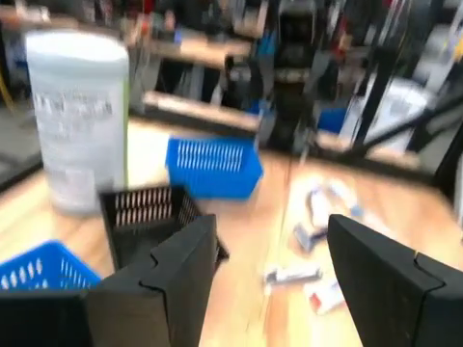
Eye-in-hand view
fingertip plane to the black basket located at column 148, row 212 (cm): 28.3
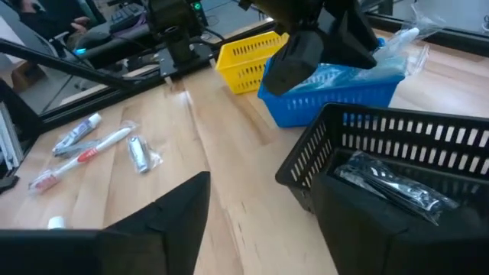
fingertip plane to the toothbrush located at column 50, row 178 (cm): 22.8
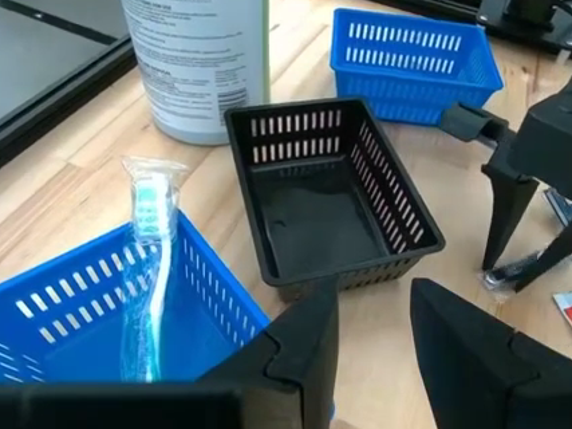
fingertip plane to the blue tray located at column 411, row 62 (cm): 41.3
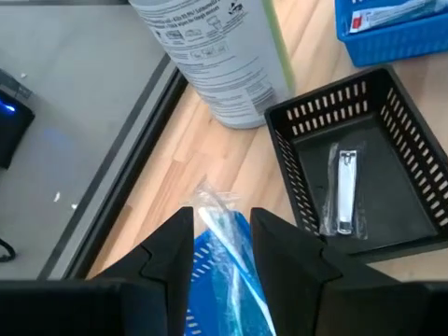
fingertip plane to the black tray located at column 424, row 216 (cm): 12.2
